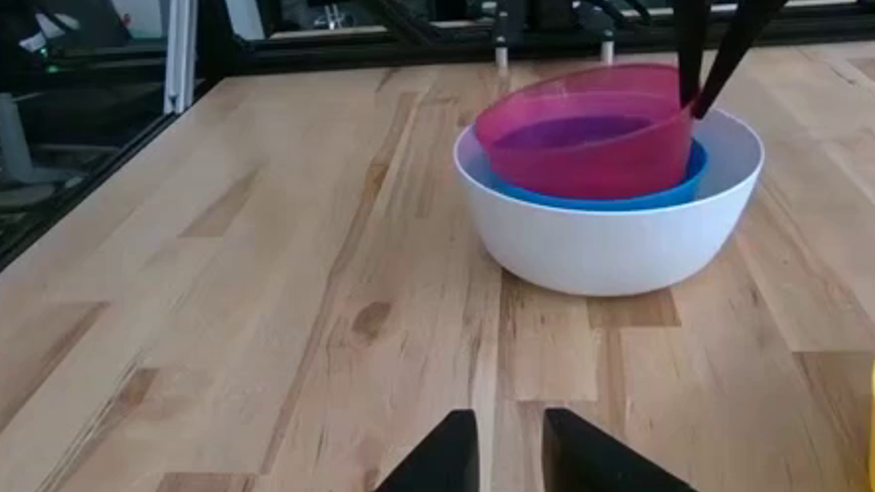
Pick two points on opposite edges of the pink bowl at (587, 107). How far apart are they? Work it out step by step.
Physical size ≈ 10.1 cm
Edges: (487, 153), (690, 120)
Size in the image = √((690 − 487)² + (153 − 120)²) = 206 px
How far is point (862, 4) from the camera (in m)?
0.689
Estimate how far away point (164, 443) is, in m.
0.279
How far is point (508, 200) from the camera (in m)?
0.301
